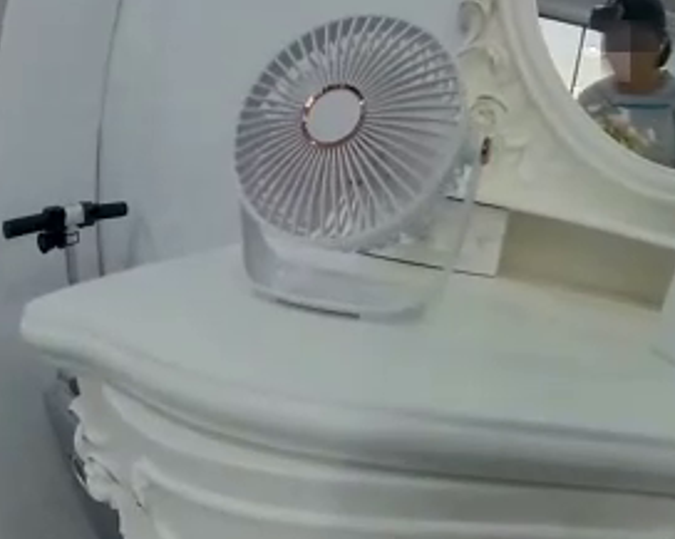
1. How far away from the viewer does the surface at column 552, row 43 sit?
0.465 m
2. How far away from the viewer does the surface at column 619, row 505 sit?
0.109 m
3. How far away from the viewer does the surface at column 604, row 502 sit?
0.112 m
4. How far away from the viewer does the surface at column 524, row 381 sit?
0.160 m
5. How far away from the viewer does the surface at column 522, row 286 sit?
0.382 m
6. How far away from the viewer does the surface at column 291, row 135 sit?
0.238 m
